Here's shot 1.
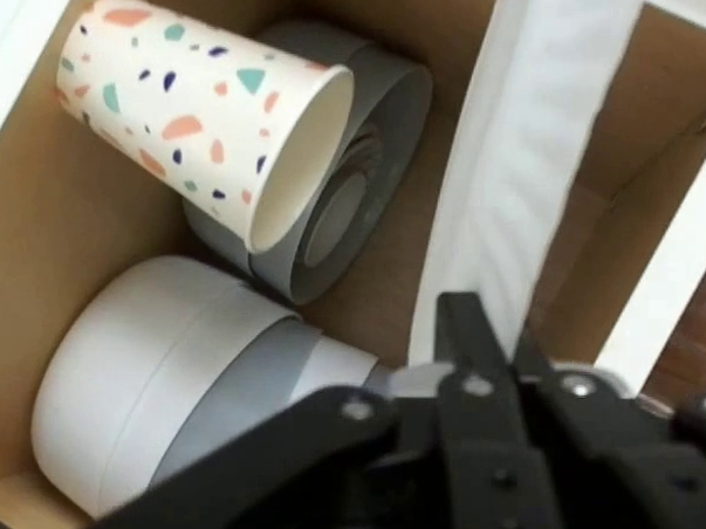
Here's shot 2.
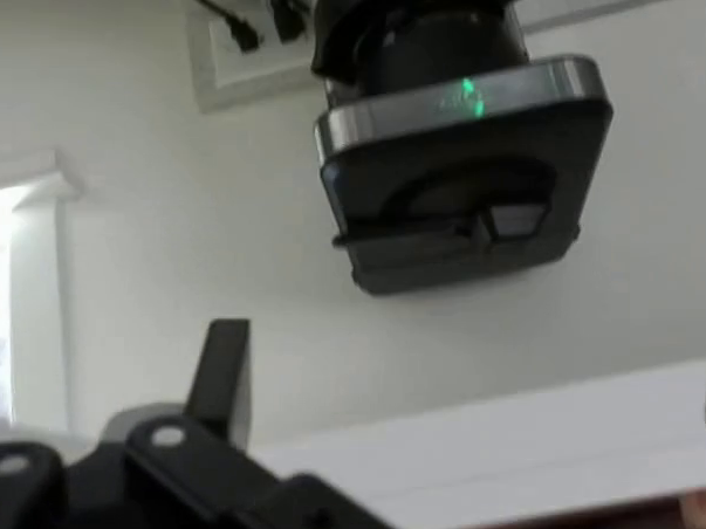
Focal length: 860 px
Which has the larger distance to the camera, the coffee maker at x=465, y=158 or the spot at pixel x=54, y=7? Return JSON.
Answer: {"estimate": "spot at pixel x=54, y=7"}
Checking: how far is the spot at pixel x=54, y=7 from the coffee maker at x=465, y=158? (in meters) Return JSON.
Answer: {"estimate_m": 0.585}
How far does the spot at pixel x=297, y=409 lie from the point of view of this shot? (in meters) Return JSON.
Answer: {"estimate_m": 0.725}
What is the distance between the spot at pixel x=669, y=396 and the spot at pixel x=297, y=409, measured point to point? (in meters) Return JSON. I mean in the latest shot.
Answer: {"estimate_m": 0.416}
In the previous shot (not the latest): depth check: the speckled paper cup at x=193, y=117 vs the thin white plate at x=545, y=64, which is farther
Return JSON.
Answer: {"estimate": "speckled paper cup"}
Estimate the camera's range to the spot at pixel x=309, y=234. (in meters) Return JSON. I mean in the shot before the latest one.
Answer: {"estimate_m": 0.505}
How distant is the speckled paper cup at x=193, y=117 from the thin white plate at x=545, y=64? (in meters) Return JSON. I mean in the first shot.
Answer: {"estimate_m": 0.214}
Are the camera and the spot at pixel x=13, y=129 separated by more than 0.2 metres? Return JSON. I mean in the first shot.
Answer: {"estimate": true}
